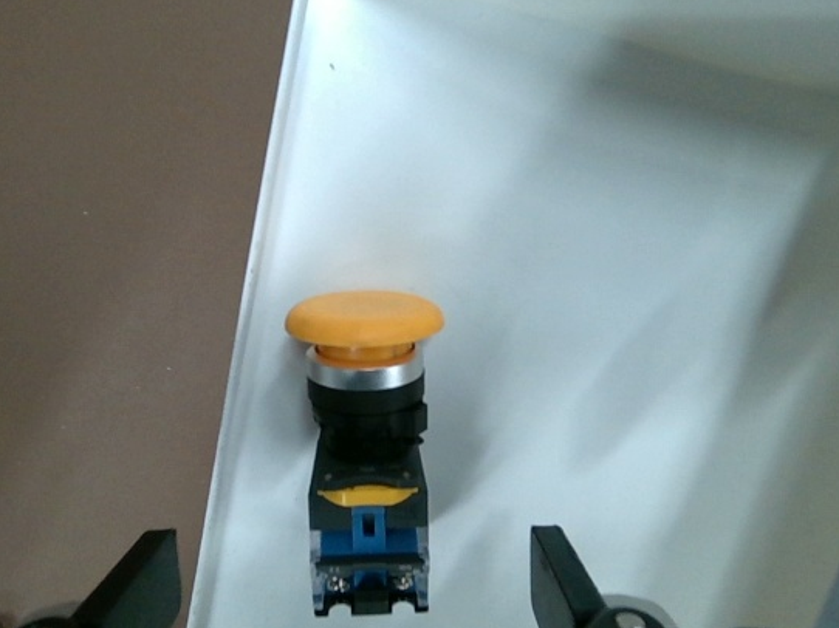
### how far left-right is the button at <361, 443> relative to the hand
Use cm. Return JSON. Positive means right.
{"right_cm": 0.2}

### I'm the arm. In my wrist camera, how far is the button at <361, 443> above or below where I'm pointing in cm? Return JSON. Positive means up.
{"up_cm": 2.7}

